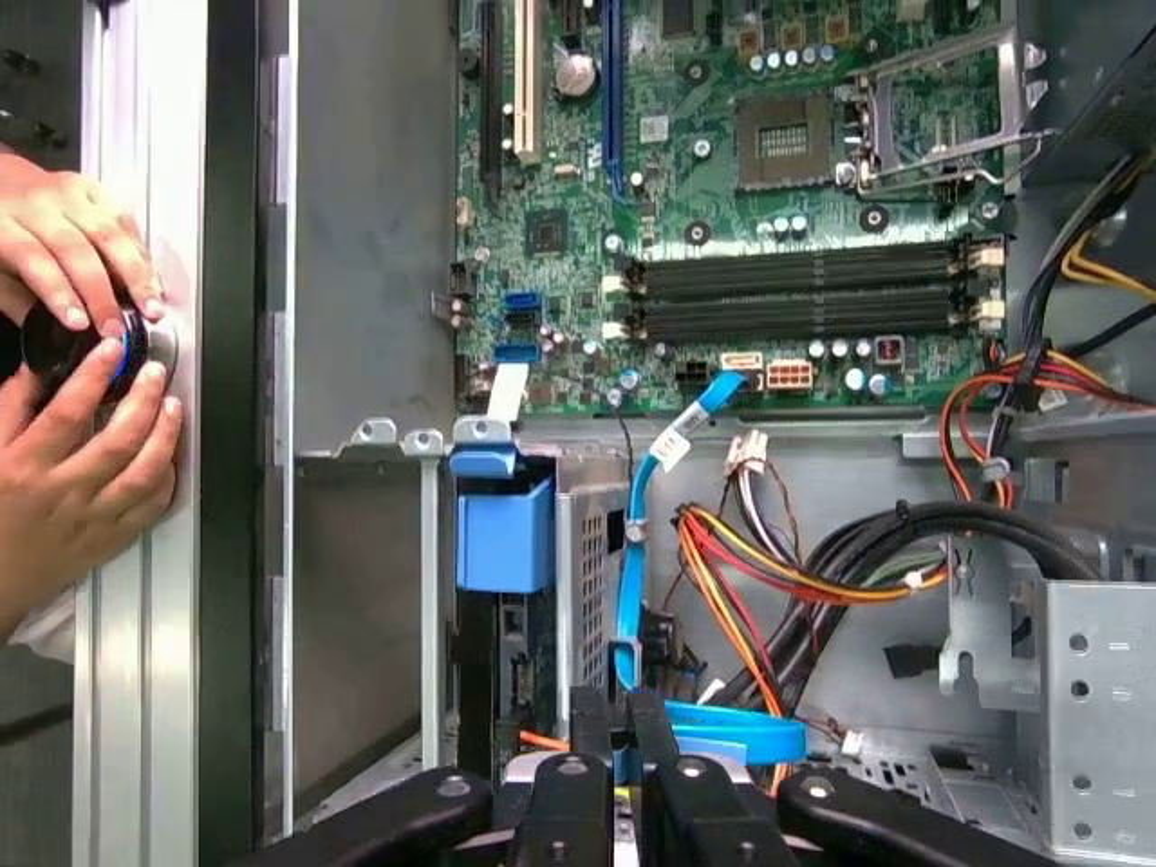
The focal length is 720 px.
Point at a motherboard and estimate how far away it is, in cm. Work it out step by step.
Pixel: (683, 206)
Endpoints: (457, 207), (1001, 207)
Size in the image = 1001 − 457 = 544 px
Physical size ≈ 23.9 cm
Depth = focal length × physical size / size in the image = 720 × 23.9 / 544 = 31.6 cm
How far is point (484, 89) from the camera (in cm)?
34.2
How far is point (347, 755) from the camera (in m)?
0.255
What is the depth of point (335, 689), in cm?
25.5
